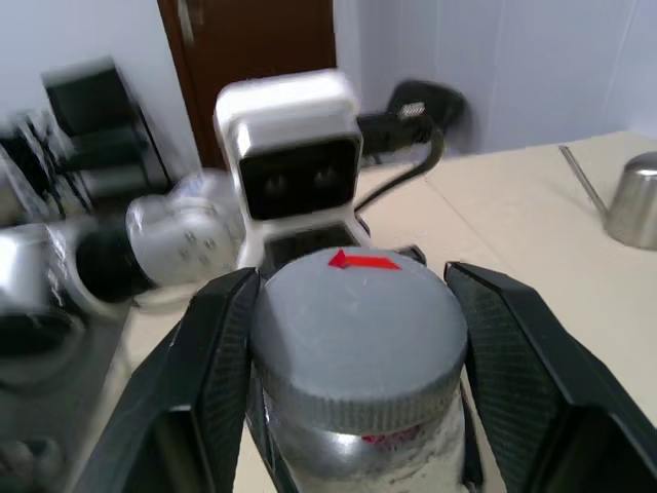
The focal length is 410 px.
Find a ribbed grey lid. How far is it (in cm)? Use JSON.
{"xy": [359, 346], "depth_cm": 7.7}
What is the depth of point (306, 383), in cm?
7.4
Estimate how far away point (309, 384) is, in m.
0.074
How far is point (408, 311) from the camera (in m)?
0.084
